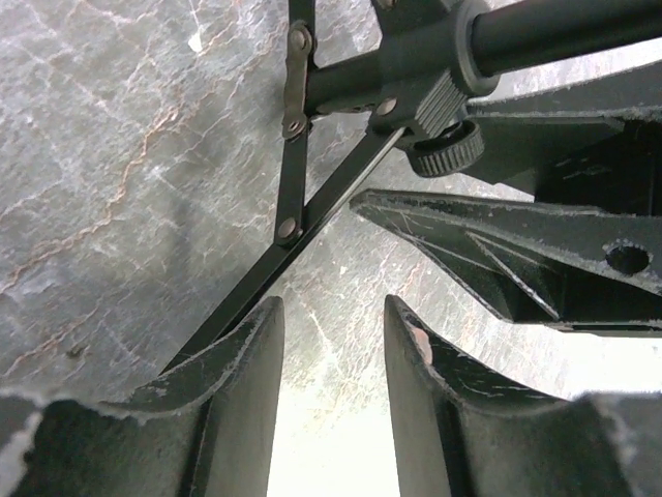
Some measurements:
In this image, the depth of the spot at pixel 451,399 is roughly 6.7 centimeters.
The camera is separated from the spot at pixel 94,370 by 11.6 centimeters.
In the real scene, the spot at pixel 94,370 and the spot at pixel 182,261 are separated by 3.7 centimeters, point to point.
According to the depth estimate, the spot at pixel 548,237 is 11.9 centimeters from the camera.
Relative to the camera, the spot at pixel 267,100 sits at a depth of 15.0 centimeters.
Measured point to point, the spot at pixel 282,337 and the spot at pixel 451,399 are 8.2 centimeters apart.
